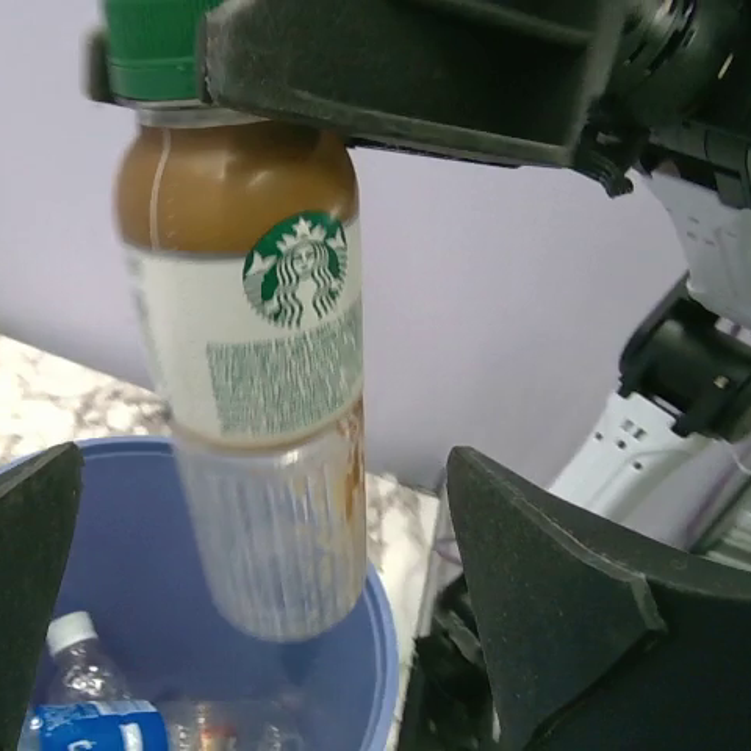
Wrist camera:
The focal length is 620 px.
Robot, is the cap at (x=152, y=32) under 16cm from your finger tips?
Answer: yes
